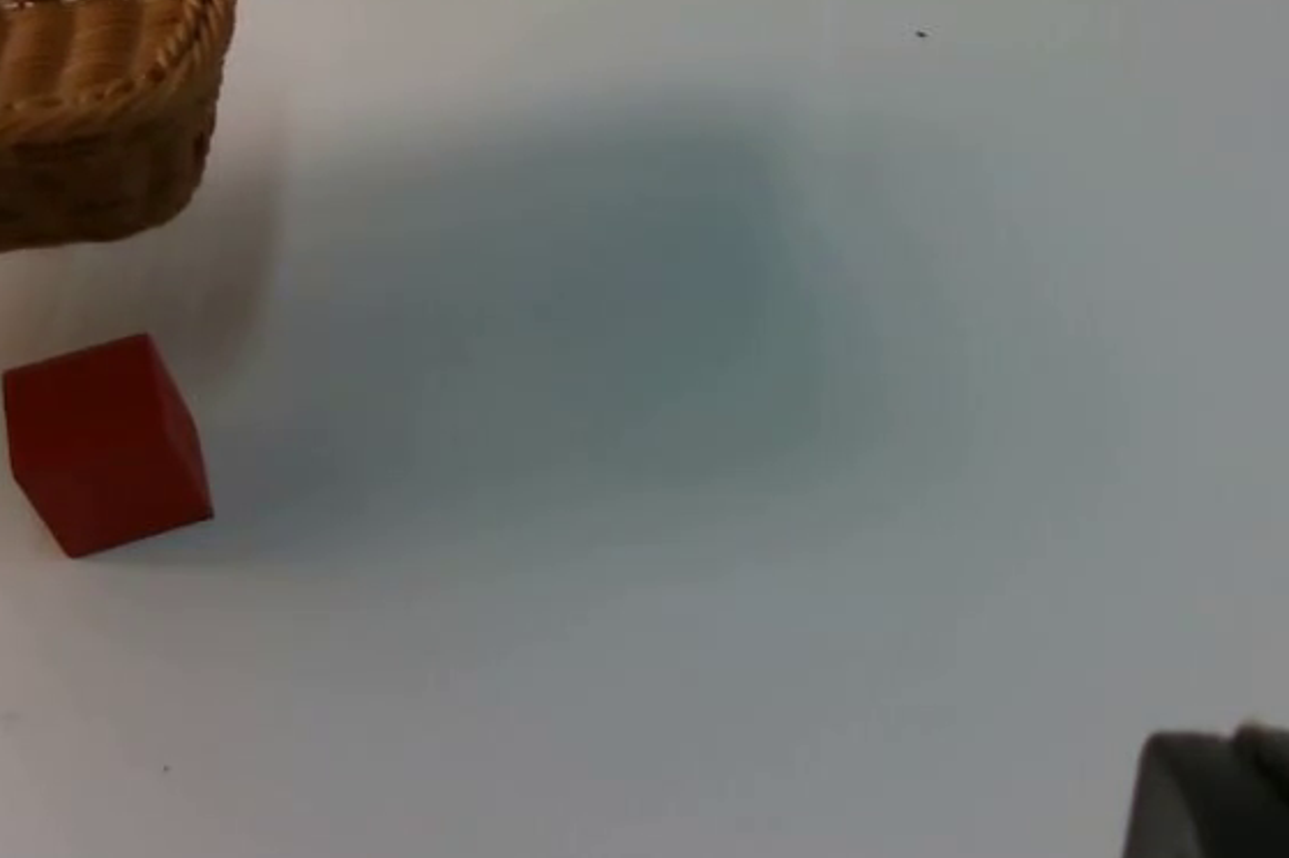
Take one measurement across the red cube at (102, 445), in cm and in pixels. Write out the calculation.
Real span ≈ 6.6 cm
Edge pixels: (76, 353), (130, 540)
Span in pixels = √((130 − 76)² + (540 − 353)²) = 195 px
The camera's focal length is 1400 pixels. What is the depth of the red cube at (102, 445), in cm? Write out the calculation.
Distance from the camera = focal length × real span ÷ span in pixels = 1400 × 6.6 ÷ 195 = 47.4 cm
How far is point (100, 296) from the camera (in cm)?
57.6
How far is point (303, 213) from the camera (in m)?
0.605
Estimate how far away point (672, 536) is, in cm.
48.4
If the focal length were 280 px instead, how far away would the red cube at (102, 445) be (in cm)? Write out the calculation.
Distance from the camera = focal length × real span ÷ span in pixels = 280 × 6.6 ÷ 195 = 9.5 cm
